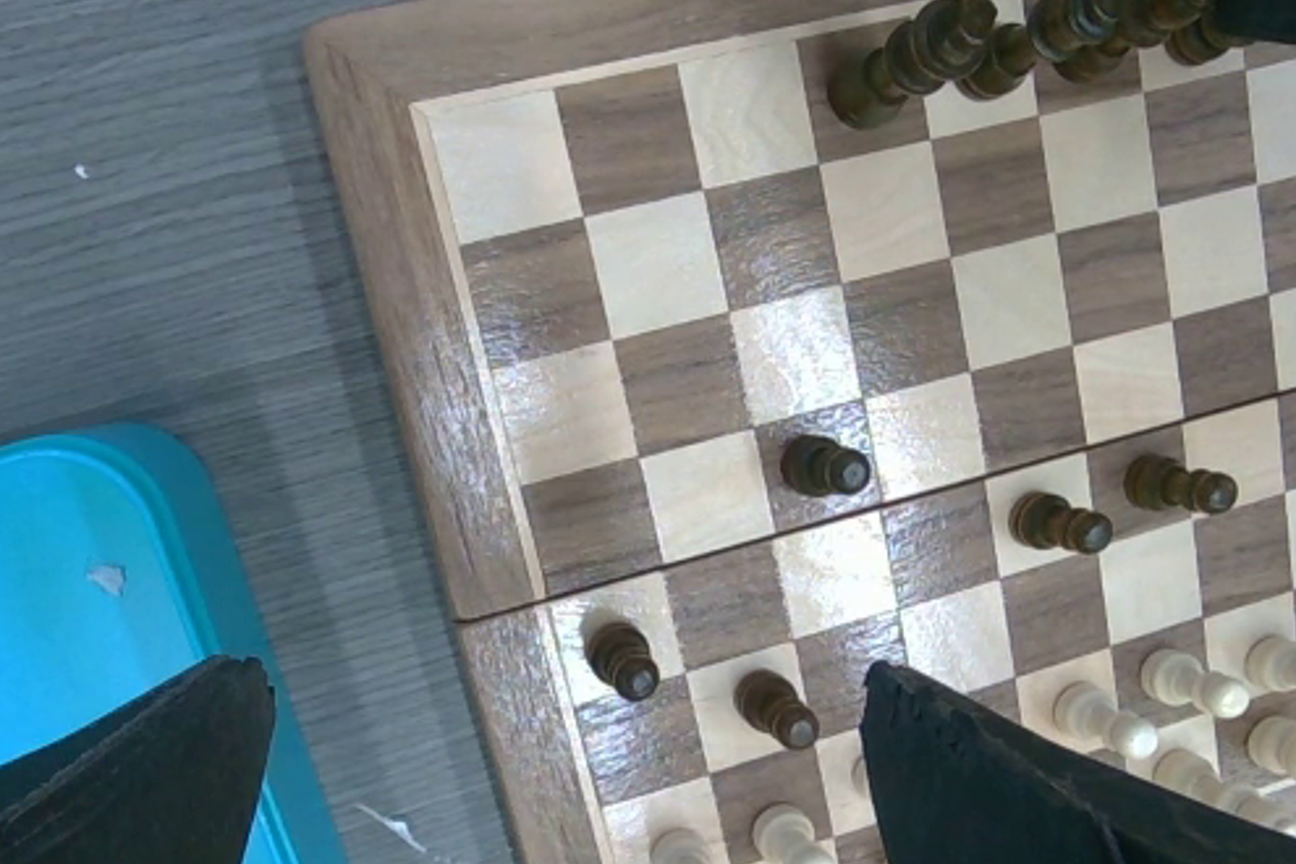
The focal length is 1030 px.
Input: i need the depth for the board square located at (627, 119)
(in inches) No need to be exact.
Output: about 10 in
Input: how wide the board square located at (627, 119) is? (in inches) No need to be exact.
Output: about 1 in
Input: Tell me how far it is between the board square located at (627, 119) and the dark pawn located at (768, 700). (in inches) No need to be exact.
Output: about 6 in
